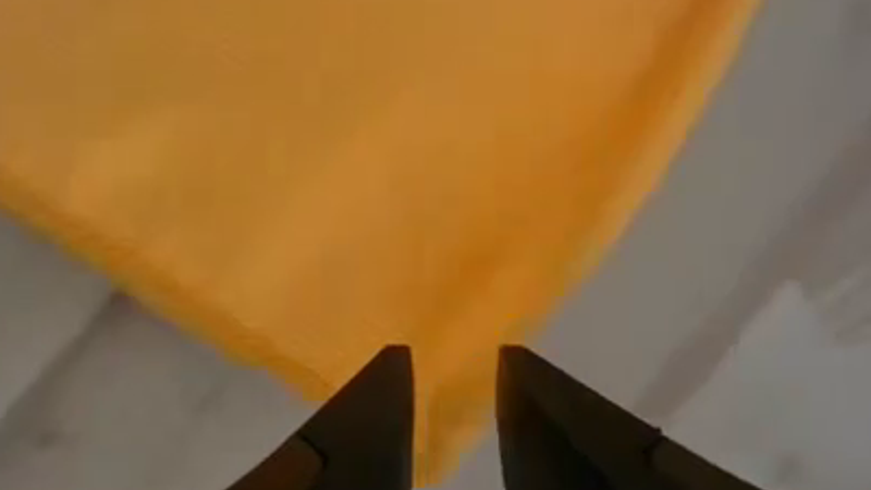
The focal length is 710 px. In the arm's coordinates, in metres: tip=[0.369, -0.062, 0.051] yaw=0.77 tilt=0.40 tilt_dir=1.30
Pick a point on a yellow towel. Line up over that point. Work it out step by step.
Yellow towel: at (325, 79)
Spot straight below the gripper: (354, 308)
Offset right in the picture ≈ -0.006 m
Offset up in the picture ≈ 0.051 m
Picture right, in the arm's axes = (cos(yaw), sin(yaw)) = (cos(0.77), sin(0.77)) = (0.718, 0.696)
Picture up, in the arm's axes = (-sin(yaw), cos(yaw)) = (-0.696, 0.718)
Move = offset right * picture right + offset up * picture up = -0.006 * (0.718, 0.696) + 0.051 * (-0.696, 0.718) = (-0.040, 0.032) m
Goal = tip + move = (0.369, -0.062) + (-0.040, 0.032) = (0.329, -0.030) m
Distance to move = sqrt((-0.040)^2 + 0.032^2) = 0.051 m
Lined up already (within 0.02 m)? 0.051 >= 0.02, so no
